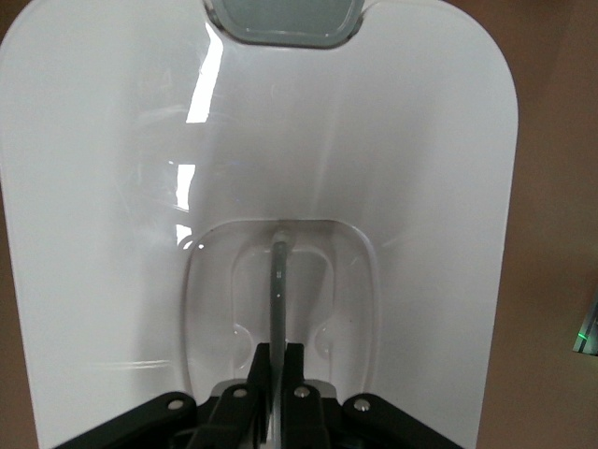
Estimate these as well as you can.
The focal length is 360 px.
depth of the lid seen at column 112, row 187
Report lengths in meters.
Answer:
Roughly 0.173 meters.
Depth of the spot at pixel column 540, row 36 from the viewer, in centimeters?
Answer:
Somewhere near 45.4 centimeters.
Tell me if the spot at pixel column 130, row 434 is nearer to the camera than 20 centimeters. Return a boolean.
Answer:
True
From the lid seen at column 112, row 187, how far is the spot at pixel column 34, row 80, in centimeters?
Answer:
Straight line: 5.2 centimeters.
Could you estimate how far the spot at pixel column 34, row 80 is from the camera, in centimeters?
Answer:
The spot at pixel column 34, row 80 sits about 14.9 centimeters away.
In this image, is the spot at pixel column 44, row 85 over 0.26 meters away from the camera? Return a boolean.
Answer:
False
